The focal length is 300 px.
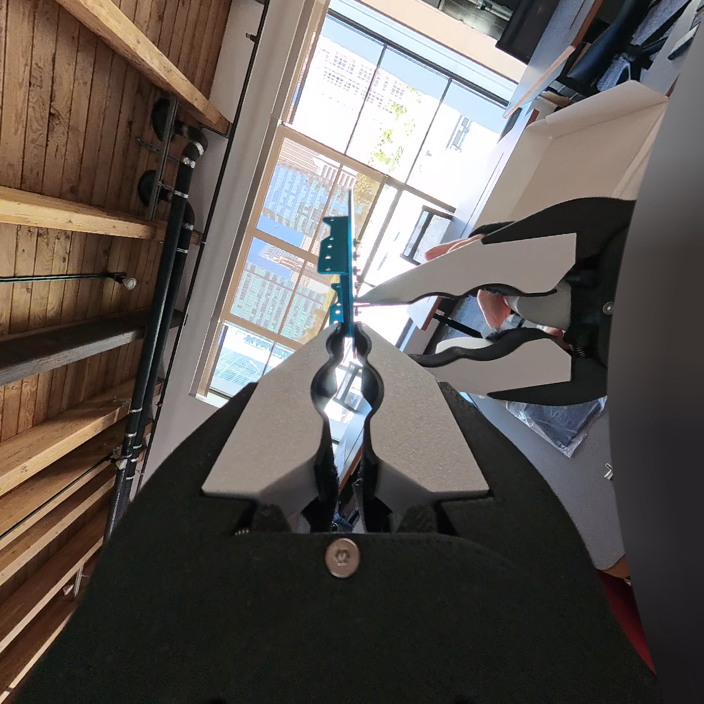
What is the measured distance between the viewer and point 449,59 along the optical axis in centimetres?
305.8

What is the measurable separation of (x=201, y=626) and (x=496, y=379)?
146 millimetres

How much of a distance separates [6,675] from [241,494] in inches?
265.31

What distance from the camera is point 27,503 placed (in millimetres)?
2808

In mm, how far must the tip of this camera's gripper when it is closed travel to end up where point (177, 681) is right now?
130

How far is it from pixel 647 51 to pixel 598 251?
285.7 centimetres

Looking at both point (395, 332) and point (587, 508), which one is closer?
point (587, 508)

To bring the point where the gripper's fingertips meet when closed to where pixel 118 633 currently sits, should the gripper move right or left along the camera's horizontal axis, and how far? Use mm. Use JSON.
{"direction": "left", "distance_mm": 33}

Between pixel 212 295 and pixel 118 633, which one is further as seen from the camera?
pixel 212 295

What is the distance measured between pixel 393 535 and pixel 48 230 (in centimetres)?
322.8

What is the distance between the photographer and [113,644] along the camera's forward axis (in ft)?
0.136

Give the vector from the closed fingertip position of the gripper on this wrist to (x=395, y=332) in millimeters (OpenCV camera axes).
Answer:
(617, -262, 4004)

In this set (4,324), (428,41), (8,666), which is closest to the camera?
(4,324)

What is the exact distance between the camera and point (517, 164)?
86.6 cm

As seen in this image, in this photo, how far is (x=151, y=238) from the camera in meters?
2.769

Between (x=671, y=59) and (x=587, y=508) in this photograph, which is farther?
(x=671, y=59)

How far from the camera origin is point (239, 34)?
2.985 metres

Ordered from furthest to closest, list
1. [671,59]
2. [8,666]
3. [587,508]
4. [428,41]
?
[8,666] > [428,41] > [671,59] > [587,508]

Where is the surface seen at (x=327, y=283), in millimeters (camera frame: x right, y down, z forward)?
(-334, -926, 3980)

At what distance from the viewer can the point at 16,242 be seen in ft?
6.602

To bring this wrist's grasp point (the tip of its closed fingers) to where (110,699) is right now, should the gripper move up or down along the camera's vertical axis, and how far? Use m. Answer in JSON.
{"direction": "down", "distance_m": 0.058}

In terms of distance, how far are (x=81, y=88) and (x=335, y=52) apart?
255.8cm

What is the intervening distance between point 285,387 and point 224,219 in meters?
4.040

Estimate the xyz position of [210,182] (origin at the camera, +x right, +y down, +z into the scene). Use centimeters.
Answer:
(-161.8, -194.5, 338.0)

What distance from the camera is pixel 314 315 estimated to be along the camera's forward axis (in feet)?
13.486

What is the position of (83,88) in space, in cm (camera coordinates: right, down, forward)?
(-182.9, -179.4, 201.4)

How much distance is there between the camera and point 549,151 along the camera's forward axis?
0.832m
